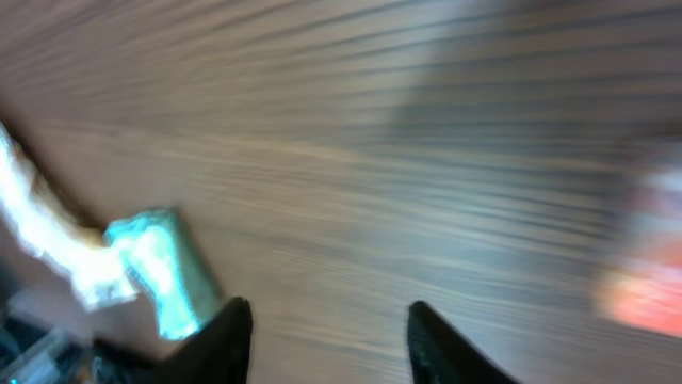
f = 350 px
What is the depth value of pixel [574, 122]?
13.3 centimetres.
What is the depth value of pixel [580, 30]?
11.9 centimetres.
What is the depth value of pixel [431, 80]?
14.7 centimetres.
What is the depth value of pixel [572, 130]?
13.5 centimetres.
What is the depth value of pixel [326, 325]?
27.6 centimetres.
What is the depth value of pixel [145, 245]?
28.0 centimetres.
